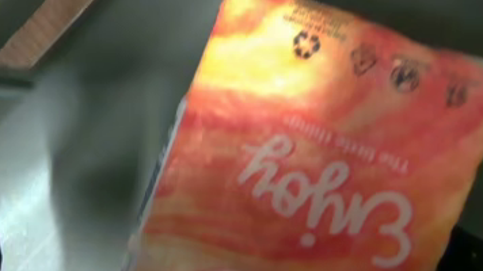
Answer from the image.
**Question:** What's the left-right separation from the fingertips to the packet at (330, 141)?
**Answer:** Right: 23 millimeters.

